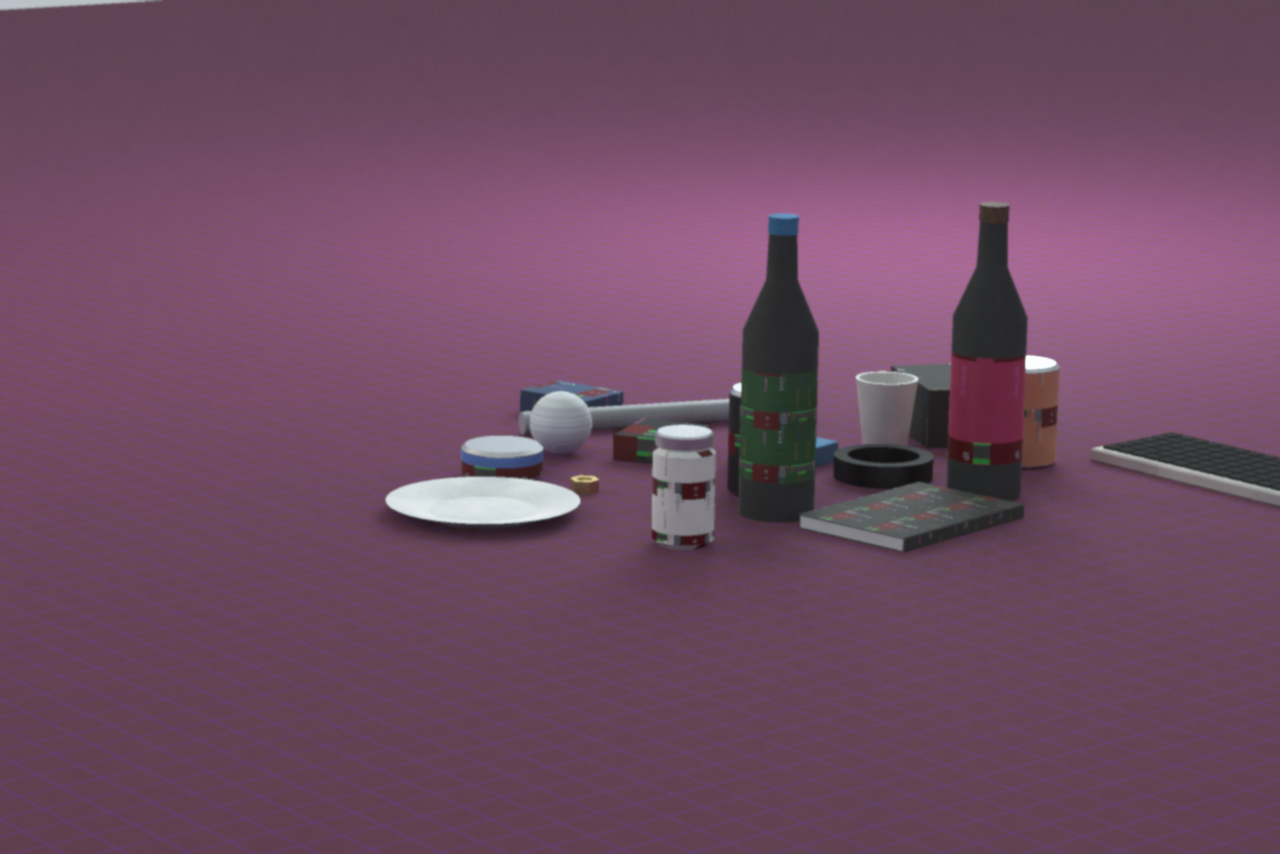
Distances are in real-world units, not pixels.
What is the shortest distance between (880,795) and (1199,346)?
183.8cm

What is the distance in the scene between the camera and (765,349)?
339.4 cm

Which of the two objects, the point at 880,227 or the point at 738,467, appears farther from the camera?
the point at 880,227

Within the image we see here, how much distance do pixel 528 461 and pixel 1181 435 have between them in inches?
28.84

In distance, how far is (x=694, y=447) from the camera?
3.295 meters

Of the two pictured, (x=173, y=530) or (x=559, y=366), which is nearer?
(x=173, y=530)

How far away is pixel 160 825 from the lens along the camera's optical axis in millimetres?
2525

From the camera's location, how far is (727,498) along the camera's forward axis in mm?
3524

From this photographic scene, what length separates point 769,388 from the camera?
3401mm

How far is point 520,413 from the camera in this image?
3.792 m

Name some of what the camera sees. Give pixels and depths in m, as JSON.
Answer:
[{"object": "jar", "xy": [683, 487], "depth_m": 3.300}, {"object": "can", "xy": [502, 457], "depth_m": 3.552}]

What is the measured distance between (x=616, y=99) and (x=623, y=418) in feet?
9.420

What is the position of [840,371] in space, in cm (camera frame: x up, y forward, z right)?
(6.7, 415.3, 24.1)

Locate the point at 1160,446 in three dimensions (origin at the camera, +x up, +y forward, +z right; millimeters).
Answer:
(-21, 3710, 558)

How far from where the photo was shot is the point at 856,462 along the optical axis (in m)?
3.584

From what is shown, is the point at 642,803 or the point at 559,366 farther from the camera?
the point at 559,366

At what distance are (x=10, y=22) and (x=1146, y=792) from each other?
558.1cm

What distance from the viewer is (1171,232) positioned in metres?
5.193
